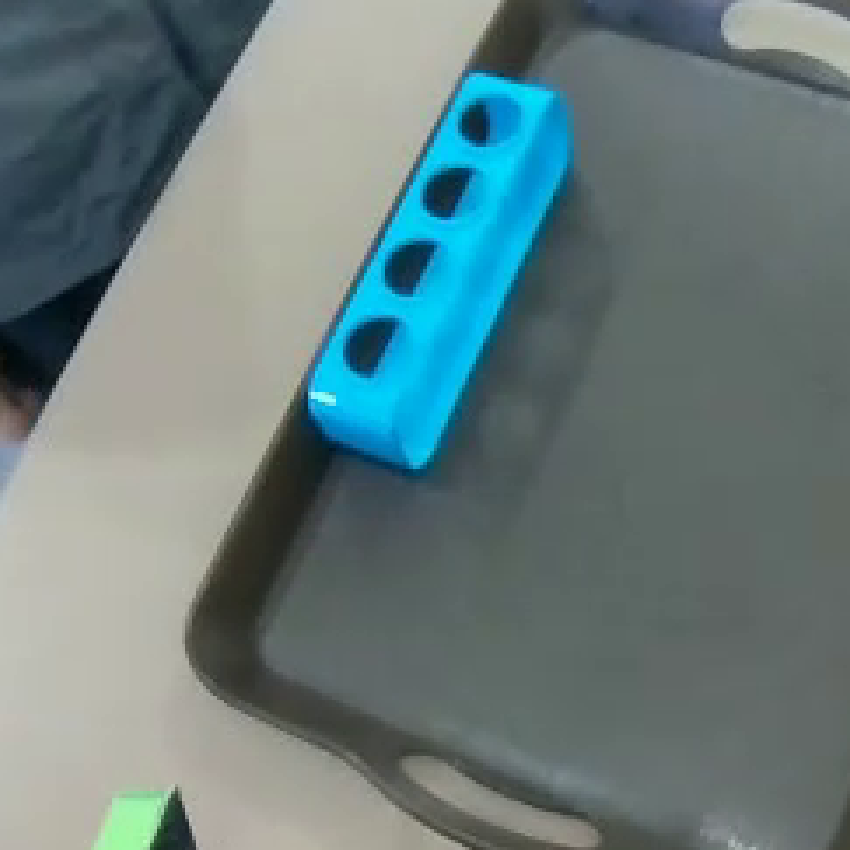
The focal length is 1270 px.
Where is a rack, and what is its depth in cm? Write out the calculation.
Location: (435, 267)
Edge pixels: (357, 449), (528, 85)
Span in the image = √((528 − 357)² + (449 − 85)²) = 402 px
Physical span ≈ 17.2 cm
Distance from the camera = focal length × physical span / span in the image = 1270 × 17.2 / 402 = 54.3 cm
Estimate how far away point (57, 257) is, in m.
0.70
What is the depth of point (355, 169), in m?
0.60
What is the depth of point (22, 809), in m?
0.52
